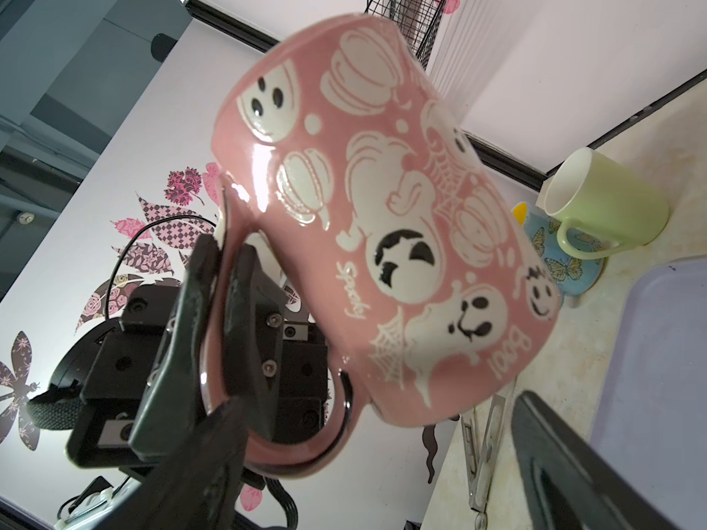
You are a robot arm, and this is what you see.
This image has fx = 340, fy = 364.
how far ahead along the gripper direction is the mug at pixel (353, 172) Approximately 2.6cm.
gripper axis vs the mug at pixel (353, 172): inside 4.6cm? No
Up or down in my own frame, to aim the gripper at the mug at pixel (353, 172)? Up.
